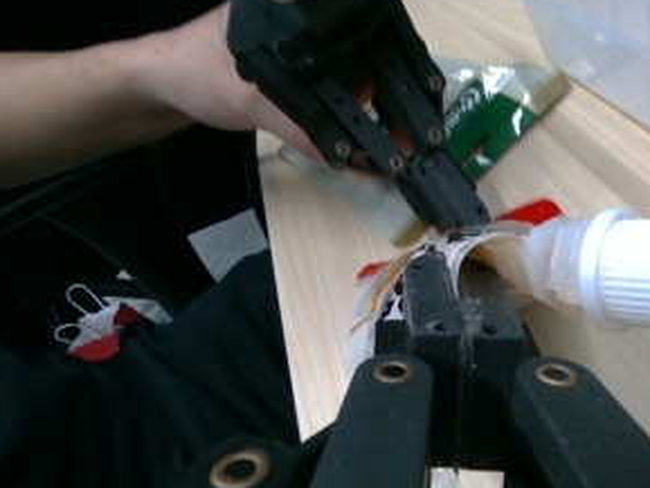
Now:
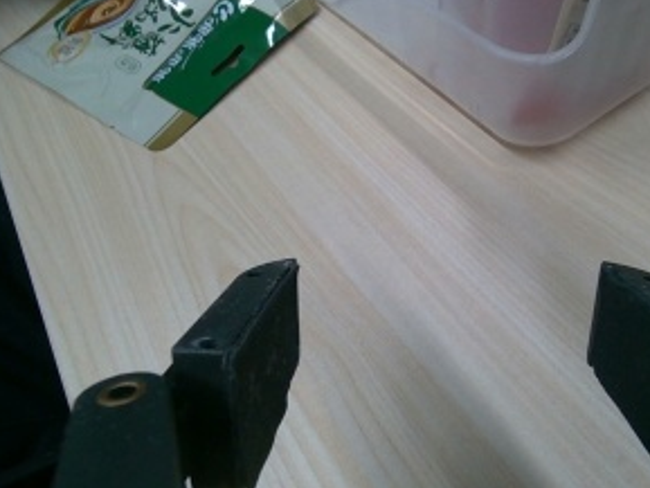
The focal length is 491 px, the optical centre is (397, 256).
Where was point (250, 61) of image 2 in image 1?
[495, 152]
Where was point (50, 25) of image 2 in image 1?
hidden
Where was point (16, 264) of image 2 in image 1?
[277, 334]
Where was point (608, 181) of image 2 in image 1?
out of view
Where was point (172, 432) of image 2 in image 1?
on the gripper
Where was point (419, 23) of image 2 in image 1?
out of view
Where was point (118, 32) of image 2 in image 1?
hidden
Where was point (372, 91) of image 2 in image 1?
[640, 185]
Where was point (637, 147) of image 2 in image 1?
out of view
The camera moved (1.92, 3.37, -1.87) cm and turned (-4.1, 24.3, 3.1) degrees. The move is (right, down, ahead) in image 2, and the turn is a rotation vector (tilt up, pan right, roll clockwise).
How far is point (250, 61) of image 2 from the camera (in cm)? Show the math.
In image 1: (495, 152)
Lens distortion: small
With the camera's turn undone = (495, 152) rotated by (4.1, -24.3, -3.1) degrees = (276, 114)
Parallax in y = 114 - 61 = 53 px
Pixels from centre = 114 - 256 = -142 px
Depth = (focal length * move down - pixels from centre * move ahead) / parallax = (491 * 3.37 - (-142) * (-1.87)) / 53 = (1654.67 - 265.54) / 53 = 1389.13 / 53 = 26.2 cm
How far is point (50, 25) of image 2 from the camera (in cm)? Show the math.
In image 1: hidden, so can't triangulate
Estimated depth ≈ 32.2 cm
